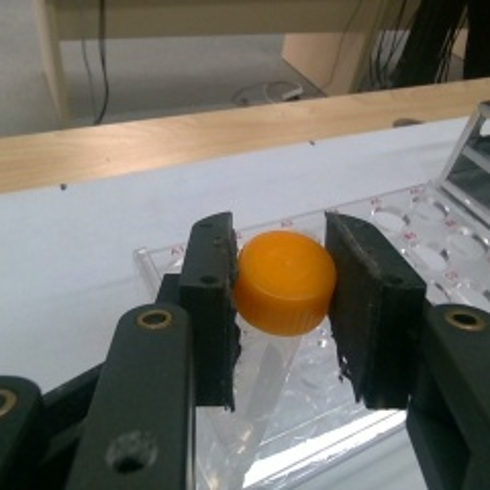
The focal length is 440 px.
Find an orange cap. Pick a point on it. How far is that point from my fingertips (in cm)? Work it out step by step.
Where the fingertips would meet: pixel (275, 270), depth ≈ 11.2 cm
Orange cap: pixel (286, 274), depth ≈ 8.6 cm
Ahead = object depth - fingertip depth = 8.6 - 11.2 = -2.6 cm
Right of the fingertips ≈ 0.0 cm
Down from the fingertips ≈ -0.1 cm
Distance = √(ahead² + right² + down²) = √((-2.6)² + 0.0² + (-0.1)²) = 2.6 cm
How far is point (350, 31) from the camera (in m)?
1.665
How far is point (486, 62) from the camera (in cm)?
130.5
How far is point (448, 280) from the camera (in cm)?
17.2
